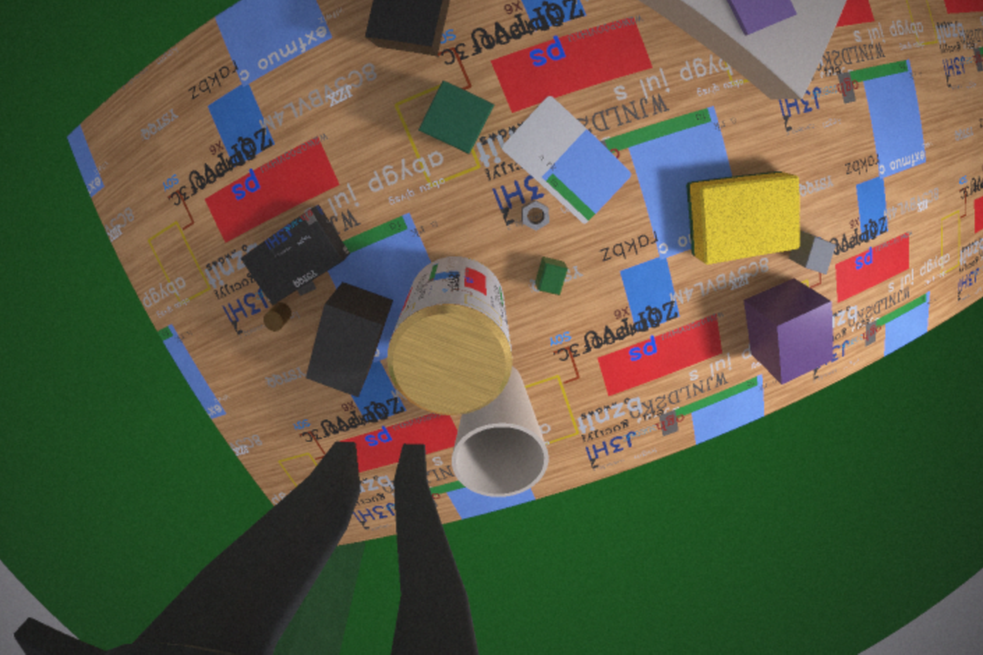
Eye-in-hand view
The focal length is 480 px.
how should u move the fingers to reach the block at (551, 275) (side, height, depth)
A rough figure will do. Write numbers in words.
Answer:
right: nine centimetres, up: three centimetres, forward: twenty-two centimetres
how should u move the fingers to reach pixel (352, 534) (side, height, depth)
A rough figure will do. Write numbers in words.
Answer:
left: ten centimetres, down: twenty-seven centimetres, forward: thirty-one centimetres
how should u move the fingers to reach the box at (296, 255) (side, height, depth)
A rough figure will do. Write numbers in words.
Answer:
left: ten centimetres, up: five centimetres, forward: twenty-two centimetres
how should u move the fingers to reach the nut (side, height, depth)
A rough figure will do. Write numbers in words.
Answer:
right: eight centimetres, up: seven centimetres, forward: twenty-three centimetres
